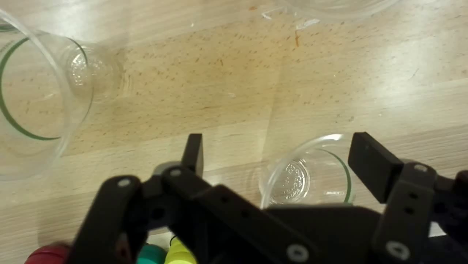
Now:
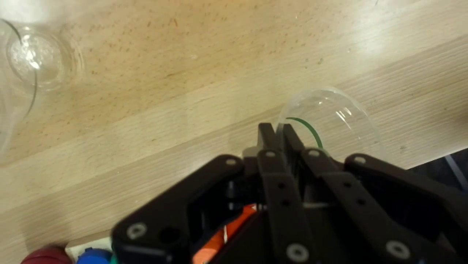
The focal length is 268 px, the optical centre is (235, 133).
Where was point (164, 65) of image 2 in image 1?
[203, 98]
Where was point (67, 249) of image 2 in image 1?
hidden
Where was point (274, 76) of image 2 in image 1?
[304, 125]
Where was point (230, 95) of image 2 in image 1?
[259, 135]
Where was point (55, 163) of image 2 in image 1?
[83, 168]
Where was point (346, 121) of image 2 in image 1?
hidden
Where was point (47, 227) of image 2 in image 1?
[61, 226]
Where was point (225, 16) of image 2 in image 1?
[267, 64]
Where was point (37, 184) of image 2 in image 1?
[63, 184]
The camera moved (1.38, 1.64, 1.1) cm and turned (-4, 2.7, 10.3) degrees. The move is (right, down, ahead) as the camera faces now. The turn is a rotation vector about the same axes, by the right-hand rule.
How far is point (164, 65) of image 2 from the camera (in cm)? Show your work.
Same point in image 1: (203, 98)
Lens distortion: small
Without the rotation = (203, 98) rotated by (4, -2.7, -10.3) degrees = (182, 86)
Disparity in y = 86 - 65 = 21 px
Pixels from centre = 86 - 133 = -47 px
Depth = (focal length × move down - pixels from centre × move ahead) / disparity = (268 × 1.64 - (-47) × 1.1) / 21 = (439.52 - (-51.7)) / 21 = 491.22 / 21 = 23.4 cm
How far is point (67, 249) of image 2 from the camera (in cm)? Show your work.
Same point in image 1: hidden, so can't triangulate
Depth ≈ 30.0 cm
